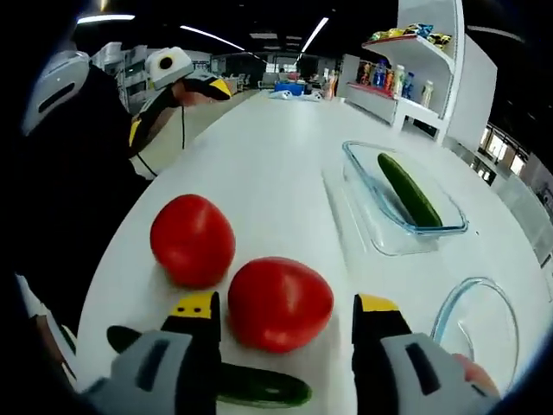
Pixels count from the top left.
Prompt: What's the 3D distance point [172, 218] to point [194, 85], in cm? Leave out the unit.
Response: 24.1

Prompt: Identify whichever of point [210, 314] and the white table at pixel [259, 147] lies farther from the camera.
Response: white table at pixel [259, 147]

Prompt: distance from camera to point [172, 218], in cm? Leave out the unit.
Response: 10.8

Prompt: How distant is point [441, 194] from the white table at pixel [259, 147], in cm? Leave out the unit.
Response: 34.0

